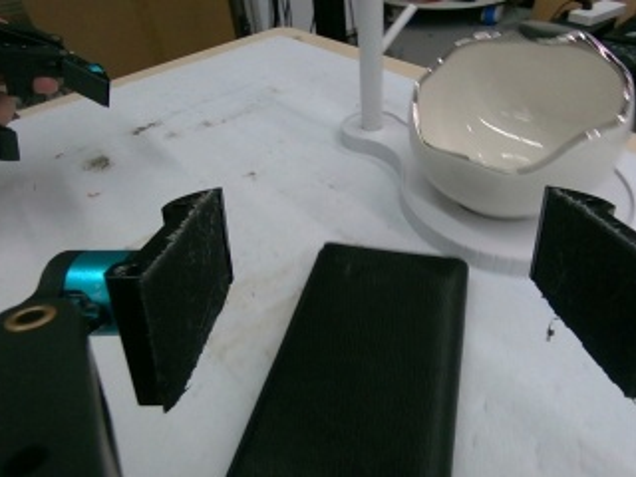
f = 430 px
The case near 364,348 nearer to the lens than the bowl near 523,128? Yes or no?
Answer: yes
Range to the point at 376,48?
Answer: 34.9 cm or so.
How far does the point at 307,414 lie from the point of view of this shot?
Answer: It's roughly 19.4 cm from the lens.
Which one's further back, the point at 142,368 or the point at 517,247?
Answer: The point at 517,247 is deeper.
Depth to the point at 134,112, please.
Answer: Around 49.8 cm.
So how far away from us is the point at 4,271 in this picture?
Answer: Estimated at 31.9 cm.
In this picture, how far from the camera is the point at 633,406?
Answer: I'd say 19.7 cm.
